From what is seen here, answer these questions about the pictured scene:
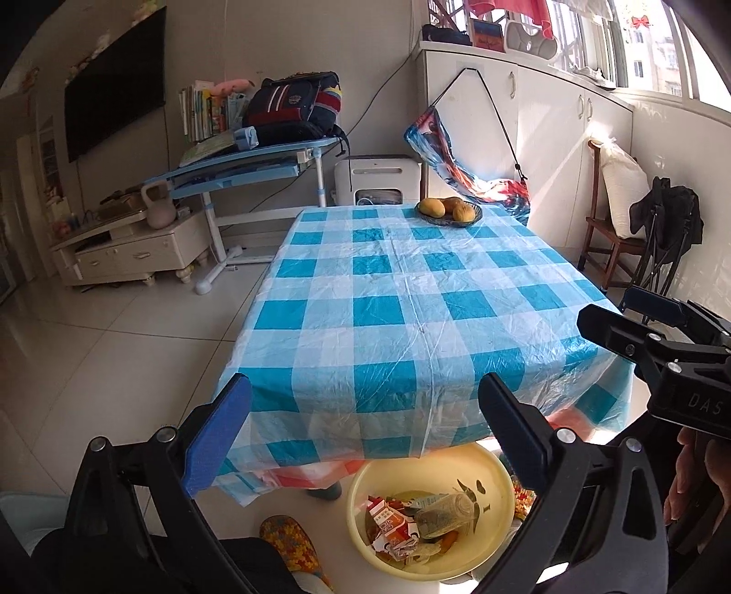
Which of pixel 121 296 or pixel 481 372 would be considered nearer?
pixel 481 372

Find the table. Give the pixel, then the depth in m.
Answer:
(393, 315), 0.304 m

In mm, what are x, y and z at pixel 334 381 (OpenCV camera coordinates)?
(-25, 73, 235)

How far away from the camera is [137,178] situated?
4.072 ft

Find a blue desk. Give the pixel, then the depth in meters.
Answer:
(255, 169), 0.860 meters

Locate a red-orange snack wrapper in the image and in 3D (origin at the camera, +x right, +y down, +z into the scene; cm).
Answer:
(388, 522), at (4.0, 36.6, 34.7)

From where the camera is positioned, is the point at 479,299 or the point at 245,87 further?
the point at 245,87

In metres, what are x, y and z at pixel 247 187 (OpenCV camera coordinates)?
(-0.611, -0.576, 1.314)

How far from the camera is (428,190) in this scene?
109.9 centimetres

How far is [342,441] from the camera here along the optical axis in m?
0.275

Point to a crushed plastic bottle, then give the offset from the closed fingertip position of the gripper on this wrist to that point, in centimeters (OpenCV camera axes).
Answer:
[446,514], offset (14.8, 35.6, 24.7)

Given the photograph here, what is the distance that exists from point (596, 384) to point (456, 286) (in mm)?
262

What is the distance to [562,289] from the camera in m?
0.323

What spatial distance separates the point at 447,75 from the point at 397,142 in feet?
1.419

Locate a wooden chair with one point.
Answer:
[611, 233]

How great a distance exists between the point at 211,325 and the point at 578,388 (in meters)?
1.115

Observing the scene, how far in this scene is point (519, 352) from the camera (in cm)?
24.0

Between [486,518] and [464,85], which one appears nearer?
[486,518]

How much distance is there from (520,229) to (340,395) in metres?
0.489

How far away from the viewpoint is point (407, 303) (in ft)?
1.063

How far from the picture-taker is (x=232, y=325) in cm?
97.5

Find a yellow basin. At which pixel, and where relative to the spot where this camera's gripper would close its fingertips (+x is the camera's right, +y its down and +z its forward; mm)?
[491,469], offset (180, 208, 180)

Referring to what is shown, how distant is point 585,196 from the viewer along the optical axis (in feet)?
3.335
